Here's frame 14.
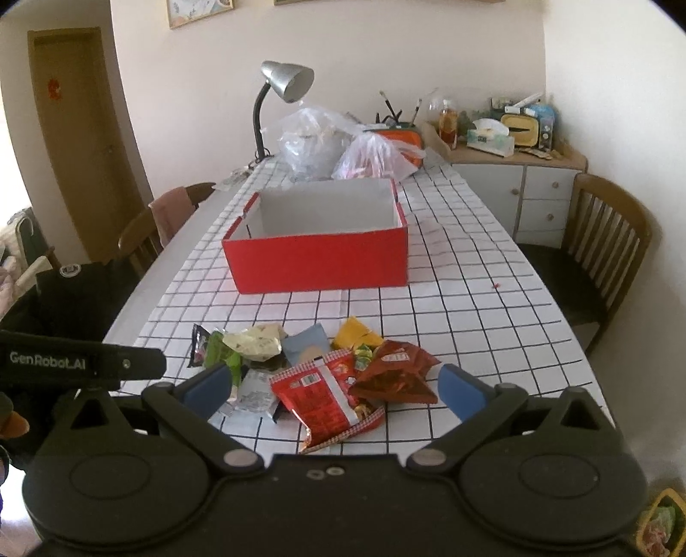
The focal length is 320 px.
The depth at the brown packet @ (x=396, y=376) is 30.5 centimetres.
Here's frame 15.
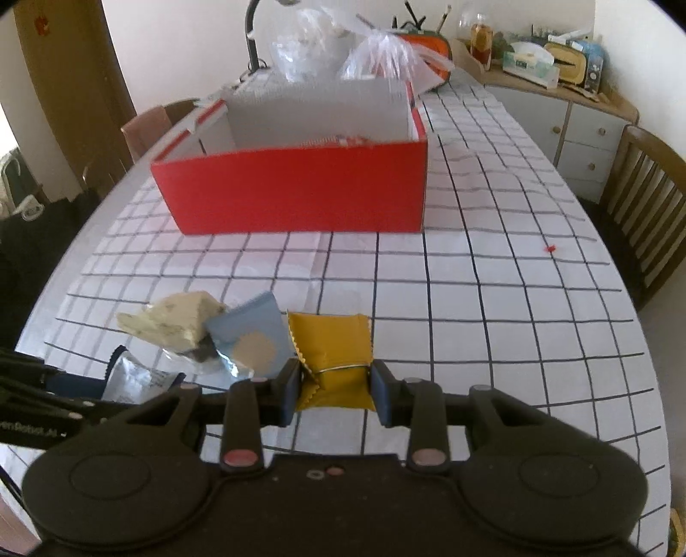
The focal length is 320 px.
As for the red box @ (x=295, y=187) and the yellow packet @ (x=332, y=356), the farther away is the red box.
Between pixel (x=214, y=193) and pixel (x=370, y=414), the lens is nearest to pixel (x=370, y=414).
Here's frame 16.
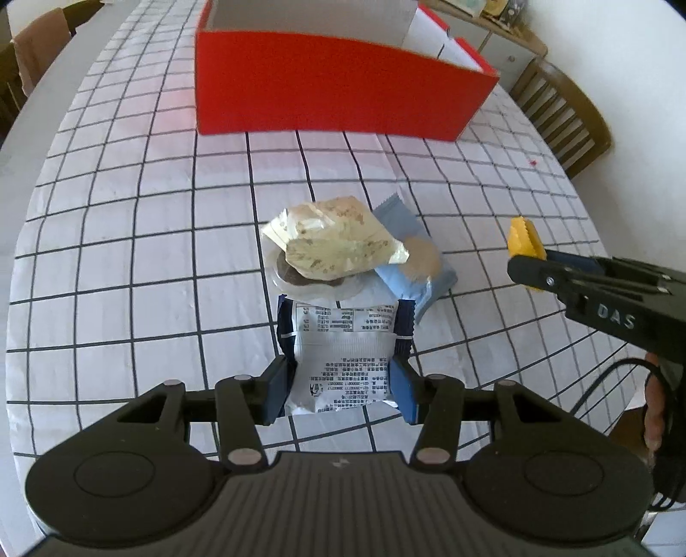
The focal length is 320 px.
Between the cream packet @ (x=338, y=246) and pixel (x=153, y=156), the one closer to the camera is the cream packet @ (x=338, y=246).
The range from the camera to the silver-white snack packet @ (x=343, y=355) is 14.1 centimetres.
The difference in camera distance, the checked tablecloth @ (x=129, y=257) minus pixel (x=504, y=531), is 15.3 centimetres.
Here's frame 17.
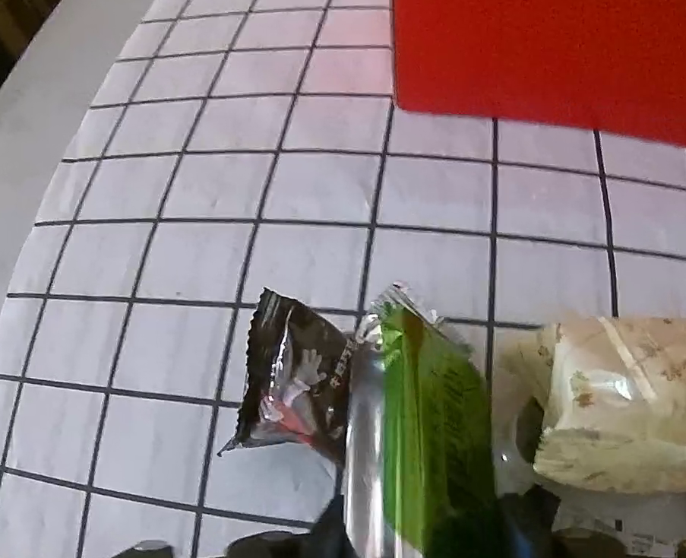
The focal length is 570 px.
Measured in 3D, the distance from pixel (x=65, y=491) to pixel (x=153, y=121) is 17.8 centimetres.
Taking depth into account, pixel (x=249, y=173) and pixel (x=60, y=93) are 15.9 centimetres apart.
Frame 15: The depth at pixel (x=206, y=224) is 33.5 centimetres.
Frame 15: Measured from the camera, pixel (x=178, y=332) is 19.9 centimetres away.
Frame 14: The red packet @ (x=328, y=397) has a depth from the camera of 31.8 centimetres.
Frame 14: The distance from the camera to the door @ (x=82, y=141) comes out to 164.9 centimetres.
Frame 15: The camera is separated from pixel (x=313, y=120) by 41.7 centimetres.
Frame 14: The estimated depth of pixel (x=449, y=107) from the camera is 91.8 centimetres.
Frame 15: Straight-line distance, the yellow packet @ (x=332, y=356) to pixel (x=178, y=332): 12.4 centimetres.
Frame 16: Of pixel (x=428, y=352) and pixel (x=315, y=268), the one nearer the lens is pixel (x=315, y=268).
